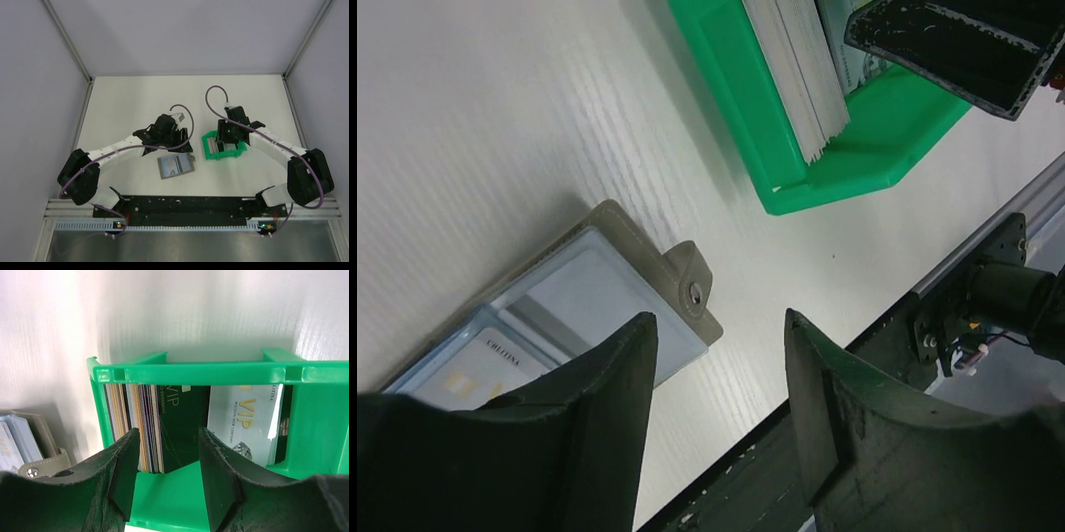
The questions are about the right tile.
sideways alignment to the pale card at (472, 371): Left by 4 inches
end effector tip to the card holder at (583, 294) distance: 3 inches
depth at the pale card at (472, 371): 7 inches
